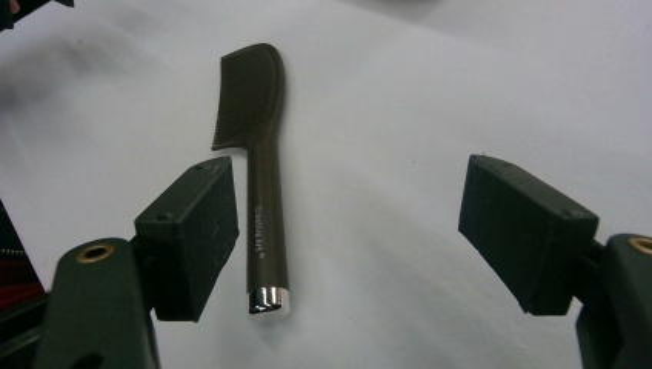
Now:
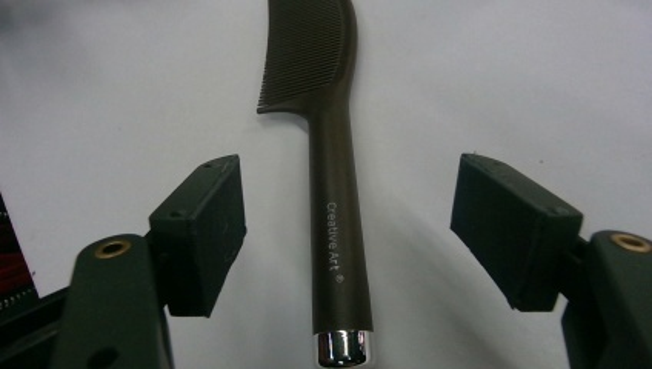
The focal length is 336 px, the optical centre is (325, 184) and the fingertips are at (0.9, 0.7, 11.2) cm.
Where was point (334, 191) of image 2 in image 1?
[261, 198]
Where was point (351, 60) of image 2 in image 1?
[279, 103]
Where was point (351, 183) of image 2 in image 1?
[274, 192]
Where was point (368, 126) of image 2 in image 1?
[293, 151]
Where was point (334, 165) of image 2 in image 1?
[262, 181]
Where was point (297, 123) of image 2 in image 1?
[242, 154]
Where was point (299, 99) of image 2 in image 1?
[240, 136]
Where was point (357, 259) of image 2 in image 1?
[278, 243]
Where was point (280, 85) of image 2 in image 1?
[228, 127]
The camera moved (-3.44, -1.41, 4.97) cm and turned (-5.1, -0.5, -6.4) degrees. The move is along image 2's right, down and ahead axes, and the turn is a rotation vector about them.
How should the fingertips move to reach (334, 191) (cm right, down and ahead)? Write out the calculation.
Match in image 1: (261, 198)
Lens distortion: small
Without the rotation = (261, 198) rotated by (5.1, 0.5, 6.4) degrees = (264, 161)
Parallax in x = 264 - 334 = -70 px
Pixels from centre = 264 - 325 = -61 px
Depth = (focal length × move right - pixels from centre × move ahead) / parallax = (336 × (-3.44) - (-61) × 4.97) / (-70) = (-1155.84 - (-303.17)) / (-70) = -852.67 / (-70) = 12.2 cm
Right of the camera = (x - centre x) × depth / focal length = (334 - 325) × 12.2 / 336 = 0.3 cm
Down from the camera = (y - centre y) × depth / focal length = (191 - 184) × 12.2 / 336 = 0.3 cm
From the fingertips = (right, down, depth) - fingertips = (0.3, 0.3, 12.2) - (0.9, 0.7, 11.2) = (-0.6, -0.4, 1.0) cm
Is that point where the fingertips would close? maybe
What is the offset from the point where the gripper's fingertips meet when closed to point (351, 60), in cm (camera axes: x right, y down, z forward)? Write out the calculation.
Match in image 1: (279, 103)
Lens distortion: small
Without the rotation = (279, 103) rotated by (5.1, 0.5, 6.4) degrees = (292, 66)
Parallax in x = 292 - 351 = -59 px
Pixels from centre = 292 - 325 = -33 px
Depth = (focal length × move right - pixels from centre × move ahead) / parallax = (336 × (-3.44) - (-33) × 4.97) / (-59) = (-1155.84 - (-164.01)) / (-59) = -991.83 / (-59) = 16.8 cm
Right of the camera = (x - centre x) × depth / focal length = (351 - 325) × 16.8 / 336 = 1.3 cm
Down from the camera = (y - centre y) × depth / focal length = (60 - 184) × 16.8 / 336 = -6.2 cm
From the fingertips = (right, down, depth) - fingertips = (1.3, -6.2, 16.8) - (0.9, 0.7, 11.2) = (0.4, -6.9, 5.6) cm
Is that point where the fingertips would close? no
